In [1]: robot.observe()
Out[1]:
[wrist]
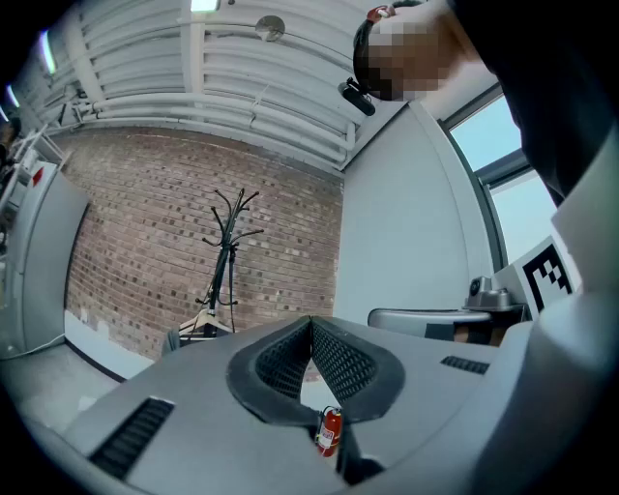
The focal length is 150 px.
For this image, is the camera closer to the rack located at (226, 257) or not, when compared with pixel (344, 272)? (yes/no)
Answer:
yes
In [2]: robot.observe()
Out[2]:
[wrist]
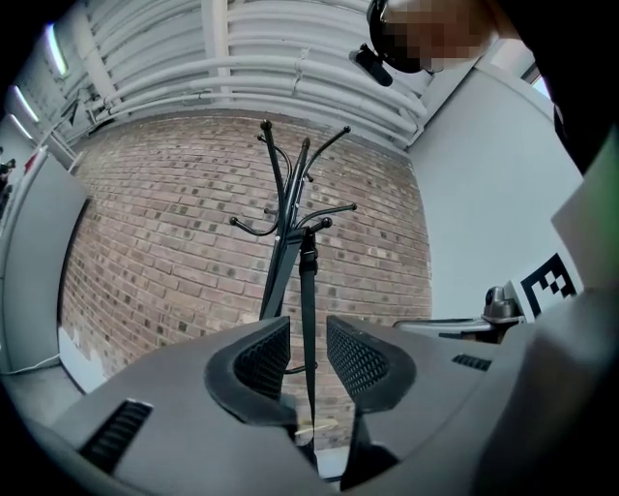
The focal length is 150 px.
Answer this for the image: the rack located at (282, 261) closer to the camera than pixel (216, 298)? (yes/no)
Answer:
yes
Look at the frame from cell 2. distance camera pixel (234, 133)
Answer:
The camera is 80.3 cm from pixel (234, 133).
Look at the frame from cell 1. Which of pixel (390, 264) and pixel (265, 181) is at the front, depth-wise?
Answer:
Pixel (390, 264) is nearer.
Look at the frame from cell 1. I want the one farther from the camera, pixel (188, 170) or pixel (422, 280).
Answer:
Pixel (188, 170) is further away.
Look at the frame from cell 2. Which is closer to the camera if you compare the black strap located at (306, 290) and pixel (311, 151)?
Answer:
The black strap located at (306, 290) is closer.
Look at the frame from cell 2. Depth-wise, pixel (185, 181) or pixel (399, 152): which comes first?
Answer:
The closer one is pixel (185, 181).
